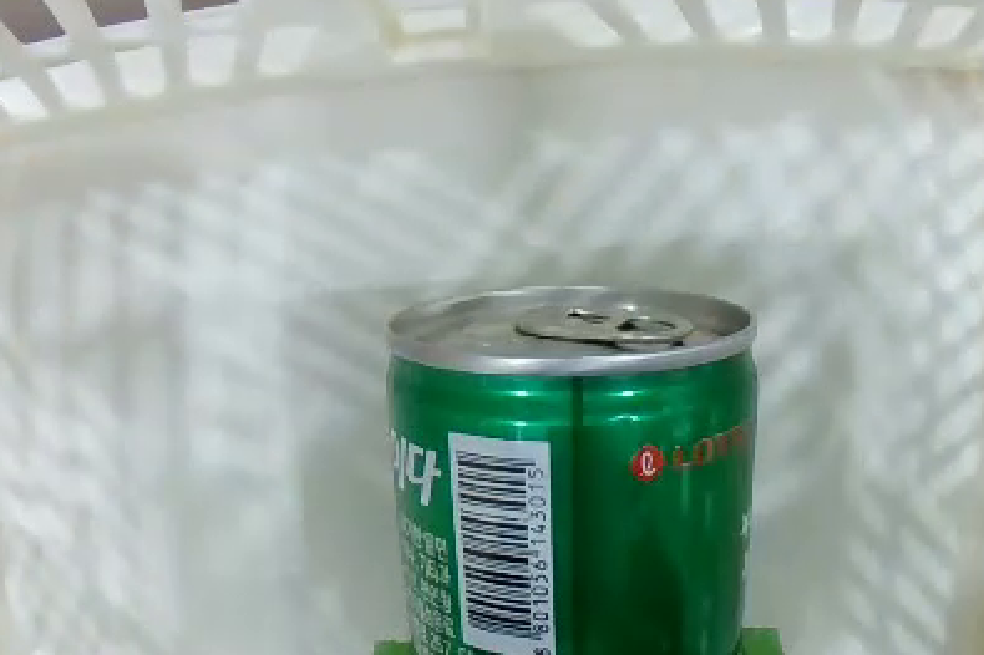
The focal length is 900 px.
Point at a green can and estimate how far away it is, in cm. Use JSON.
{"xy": [576, 576], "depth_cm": 11.1}
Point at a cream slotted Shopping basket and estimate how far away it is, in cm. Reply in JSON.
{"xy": [110, 402], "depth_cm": 16.1}
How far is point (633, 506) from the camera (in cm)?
11.0
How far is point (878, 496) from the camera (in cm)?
17.9
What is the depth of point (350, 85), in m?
0.148
